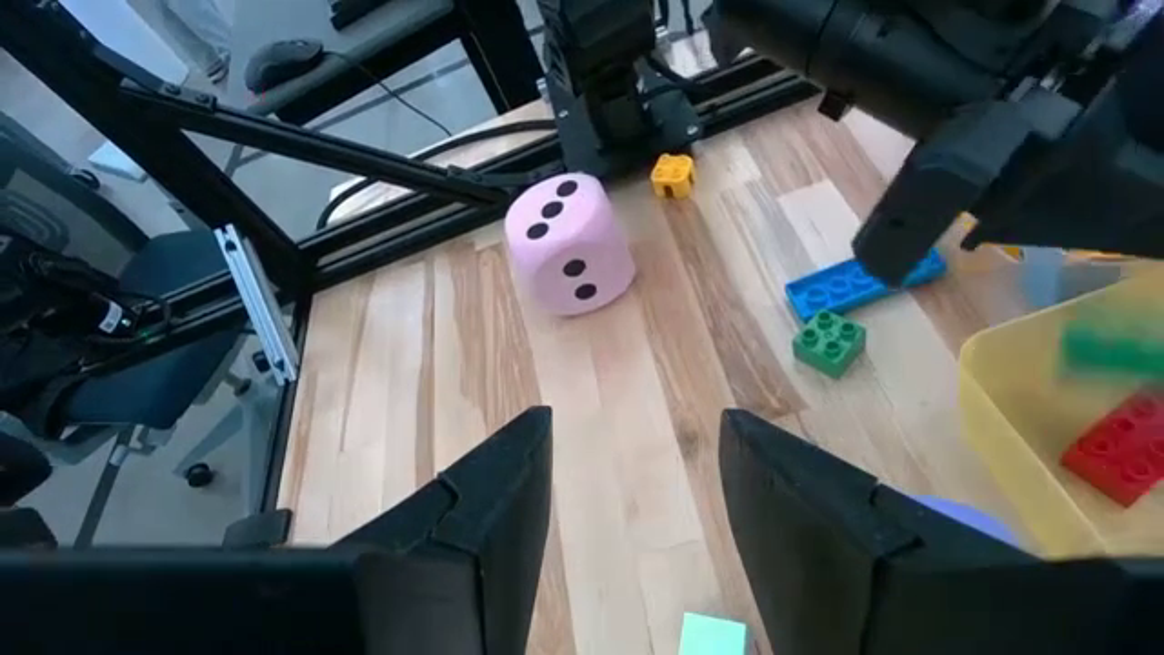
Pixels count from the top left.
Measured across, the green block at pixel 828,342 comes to 3.8 cm.
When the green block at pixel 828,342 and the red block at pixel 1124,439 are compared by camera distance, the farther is the green block.
